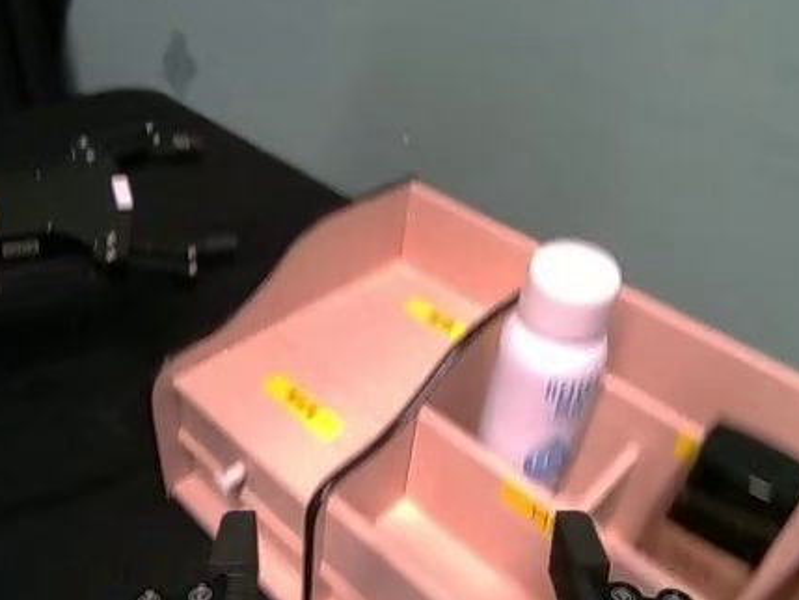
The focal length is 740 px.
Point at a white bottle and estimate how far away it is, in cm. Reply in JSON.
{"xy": [548, 371], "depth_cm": 28.3}
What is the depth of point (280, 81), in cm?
71.1
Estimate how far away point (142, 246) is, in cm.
38.7
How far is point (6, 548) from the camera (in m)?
0.372
